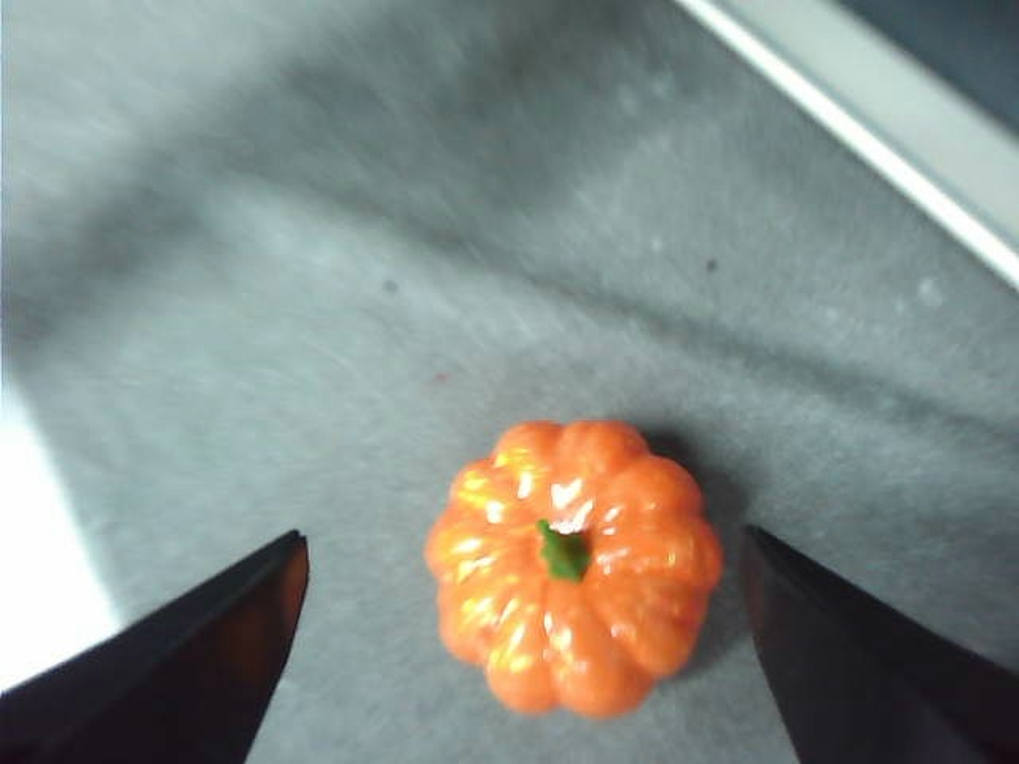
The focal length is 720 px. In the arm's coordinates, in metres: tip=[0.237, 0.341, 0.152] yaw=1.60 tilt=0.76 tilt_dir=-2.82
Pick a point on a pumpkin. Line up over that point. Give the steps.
Pumpkin: pixel (575, 565)
Spot straight below the gripper: (582, 576)
Gap right in the image ≈ -0.001 m
Gap up in the image ≈ 0.003 m
Image right, in the arm's axes = (cos(yaw), sin(yaw)) = (cos(1.60), sin(1.60)) = (-0.029, 1.000)
Image up, in the arm's axes = (-sin(yaw), cos(yaw)) = (-1.000, -0.029)
Move = gap right · image right + gap up · image up = -0.001 · (-0.029, 1.000) + 0.003 · (-1.000, -0.029) = (-0.003, -0.001) m
Goal = tip + move = (0.237, 0.341) + (-0.003, -0.001) = (0.234, 0.340) m
Length of the move = √((-0.003)² + (-0.001)²) = 0.003 m
Lined up before moving (within 0.02 m)? 0.003 < 0.02, so yes
